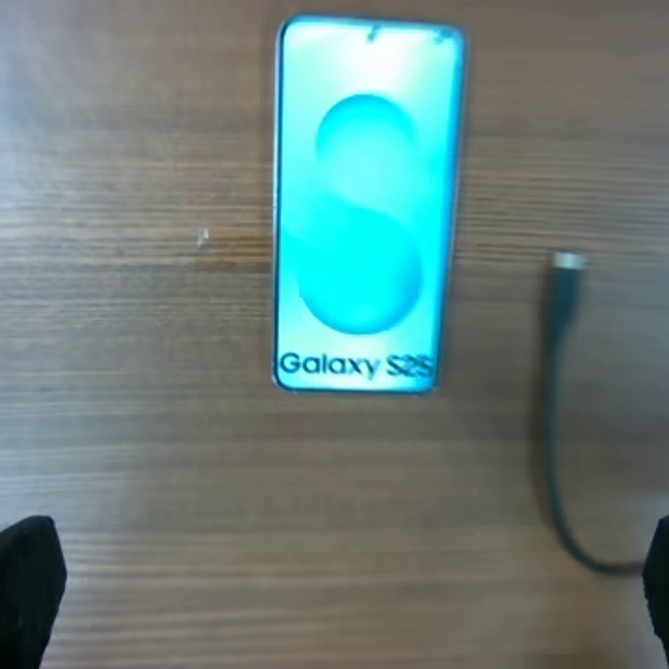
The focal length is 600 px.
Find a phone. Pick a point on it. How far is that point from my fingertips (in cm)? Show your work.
Where the fingertips would meet: pixel (353, 549), depth: about 9.5 cm
Phone: pixel (368, 73), depth: about 22.8 cm
Forward = object depth - fingertip depth = 22.8 - 9.5 = 13.3 cm
Right of the fingertips: about 0.4 cm
Down from the fingertips: about -13.3 cm
Total distance = sqrt(forward^2 + right^2 + down^2) = sqrt(13.3^2 + 0.4^2 + (-13.3)^2) = 18.8 cm
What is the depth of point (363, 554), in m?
0.29
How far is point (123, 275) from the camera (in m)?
0.24
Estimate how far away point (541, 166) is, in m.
0.25
